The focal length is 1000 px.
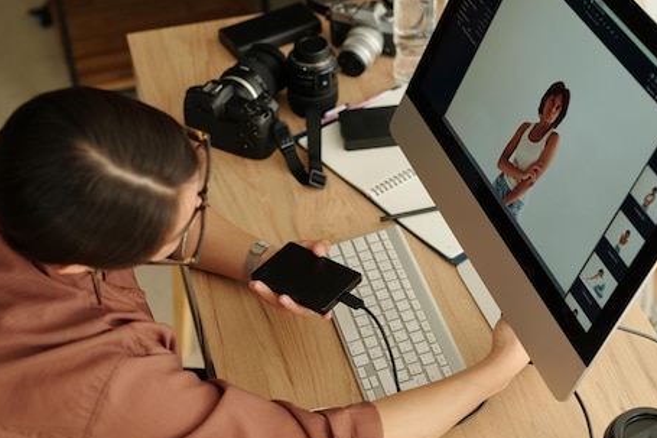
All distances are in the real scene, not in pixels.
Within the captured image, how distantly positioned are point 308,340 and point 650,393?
0.42 m

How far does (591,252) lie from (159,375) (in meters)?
0.45

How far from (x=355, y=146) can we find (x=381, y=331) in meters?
0.40

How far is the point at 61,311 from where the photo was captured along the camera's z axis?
3.34 feet

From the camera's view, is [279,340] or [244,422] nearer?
[244,422]

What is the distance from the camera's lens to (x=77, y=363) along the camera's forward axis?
98 cm

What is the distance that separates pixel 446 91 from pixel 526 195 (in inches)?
9.2

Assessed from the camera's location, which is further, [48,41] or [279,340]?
[48,41]

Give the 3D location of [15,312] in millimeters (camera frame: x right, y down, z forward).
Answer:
(-310, 93, 994)

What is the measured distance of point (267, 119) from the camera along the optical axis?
1520 mm

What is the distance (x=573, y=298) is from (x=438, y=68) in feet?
1.33

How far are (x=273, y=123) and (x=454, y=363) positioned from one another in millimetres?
515

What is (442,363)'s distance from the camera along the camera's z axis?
3.98ft

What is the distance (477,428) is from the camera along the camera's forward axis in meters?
1.15

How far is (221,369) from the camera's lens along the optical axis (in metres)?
1.22

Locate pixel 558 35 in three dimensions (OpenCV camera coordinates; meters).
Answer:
(0.24, -0.19, 1.06)

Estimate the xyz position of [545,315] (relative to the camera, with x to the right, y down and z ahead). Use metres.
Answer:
(0.23, 0.10, 1.06)

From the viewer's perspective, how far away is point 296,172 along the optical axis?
151 cm

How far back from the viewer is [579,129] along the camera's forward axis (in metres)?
1.02

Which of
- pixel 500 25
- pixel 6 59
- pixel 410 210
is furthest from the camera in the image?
pixel 6 59

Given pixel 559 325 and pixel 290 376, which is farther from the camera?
pixel 290 376

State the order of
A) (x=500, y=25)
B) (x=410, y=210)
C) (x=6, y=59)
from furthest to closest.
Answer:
(x=6, y=59)
(x=410, y=210)
(x=500, y=25)

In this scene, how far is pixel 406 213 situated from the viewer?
1433 millimetres
